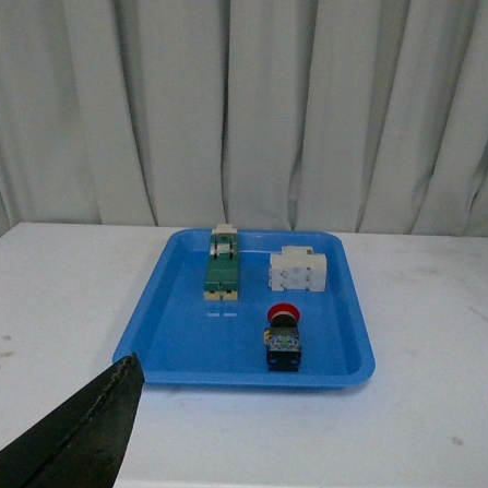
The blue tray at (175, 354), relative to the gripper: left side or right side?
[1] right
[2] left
[2]
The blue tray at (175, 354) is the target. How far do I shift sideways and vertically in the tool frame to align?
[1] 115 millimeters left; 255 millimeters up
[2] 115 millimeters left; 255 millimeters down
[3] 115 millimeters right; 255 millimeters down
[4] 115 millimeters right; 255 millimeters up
[2]
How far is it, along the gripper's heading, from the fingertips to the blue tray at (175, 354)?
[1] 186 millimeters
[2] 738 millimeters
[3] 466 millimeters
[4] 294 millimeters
[4]
